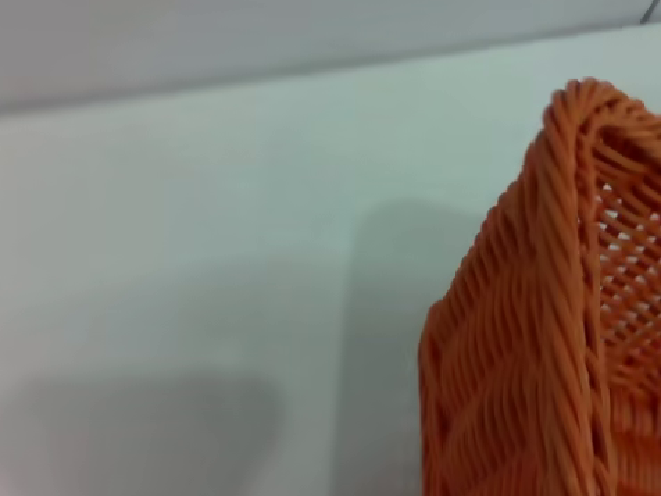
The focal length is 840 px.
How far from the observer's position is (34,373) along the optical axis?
319mm

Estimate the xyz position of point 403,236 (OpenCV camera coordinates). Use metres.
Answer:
(0.032, -0.005, 0.371)

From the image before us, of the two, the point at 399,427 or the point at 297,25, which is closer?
the point at 399,427

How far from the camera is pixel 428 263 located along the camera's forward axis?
367mm

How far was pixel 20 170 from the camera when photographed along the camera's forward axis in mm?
365

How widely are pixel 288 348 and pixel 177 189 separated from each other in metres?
0.087

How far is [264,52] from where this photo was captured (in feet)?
1.455

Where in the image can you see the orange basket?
(606, 357)

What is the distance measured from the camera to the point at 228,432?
31.4 centimetres

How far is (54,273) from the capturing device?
33.8 cm

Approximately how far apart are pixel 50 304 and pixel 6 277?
2.3 cm

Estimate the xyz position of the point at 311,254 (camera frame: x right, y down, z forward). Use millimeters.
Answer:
(-8, 3, 358)

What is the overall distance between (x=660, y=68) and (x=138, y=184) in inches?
11.57

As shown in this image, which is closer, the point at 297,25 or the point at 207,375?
the point at 207,375

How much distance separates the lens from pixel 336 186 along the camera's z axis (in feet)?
1.243

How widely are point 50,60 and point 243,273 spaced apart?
152mm

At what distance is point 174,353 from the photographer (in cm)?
32.6
